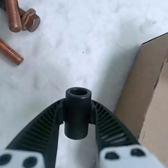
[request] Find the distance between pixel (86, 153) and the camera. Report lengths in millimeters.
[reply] 167 mm.
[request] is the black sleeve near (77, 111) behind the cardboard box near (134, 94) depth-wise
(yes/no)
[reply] No.
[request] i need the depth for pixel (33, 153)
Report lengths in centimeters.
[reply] 7.5 cm.
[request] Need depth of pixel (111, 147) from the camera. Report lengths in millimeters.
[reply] 81 mm.
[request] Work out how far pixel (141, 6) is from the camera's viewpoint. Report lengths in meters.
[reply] 0.187 m.
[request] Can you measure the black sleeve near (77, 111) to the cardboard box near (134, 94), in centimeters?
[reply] 6.8 cm.
